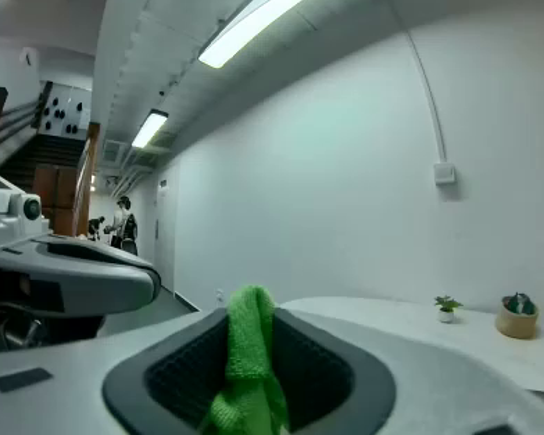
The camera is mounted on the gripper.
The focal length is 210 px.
<question>The spot at (150, 211) is how far from the camera, in metres? Reply in plain English.</question>
<answer>Maybe 4.0 m.</answer>
<question>Would the green cloth at (249, 374) be more than 0.03 m from the camera in this shot? Return a boolean.</question>
<answer>true</answer>
<question>The spot at (267, 250) closer than the spot at (120, 100)? Return a boolean.</question>
<answer>true</answer>
<question>How far away does the spot at (311, 172) sit from the point where this was shot, in metres? Reply in plain English.</question>
<answer>Depth: 1.3 m.</answer>
<question>So is the spot at (99, 99) further from the camera than 4 m, would you say? Return a boolean.</question>
<answer>false</answer>
<question>Give me the range from the camera to the spot at (422, 108). Give it in metres. Reply in plain English.</question>
<answer>Roughly 0.8 m from the viewpoint.</answer>
<question>is the spot at (250, 274) further away than 0.96 m from cam
Return a boolean.</question>
<answer>true</answer>
